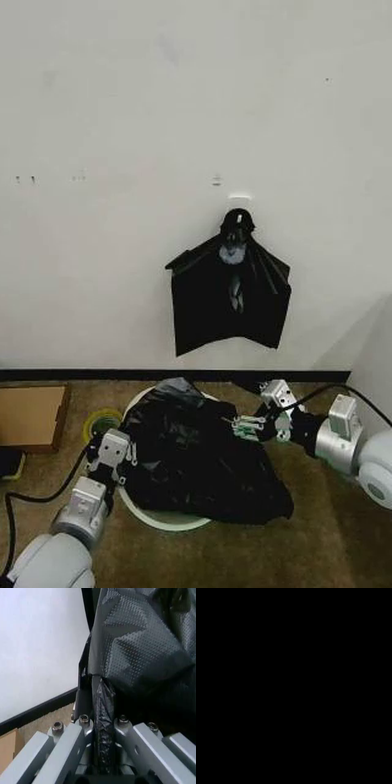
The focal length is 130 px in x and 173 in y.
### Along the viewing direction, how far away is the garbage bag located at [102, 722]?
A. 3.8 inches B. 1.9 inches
A. 3.8 inches

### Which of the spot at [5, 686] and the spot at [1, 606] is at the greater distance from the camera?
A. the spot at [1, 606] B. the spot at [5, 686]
B. the spot at [5, 686]

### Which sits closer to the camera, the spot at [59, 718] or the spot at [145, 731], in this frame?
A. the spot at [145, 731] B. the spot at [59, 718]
A. the spot at [145, 731]

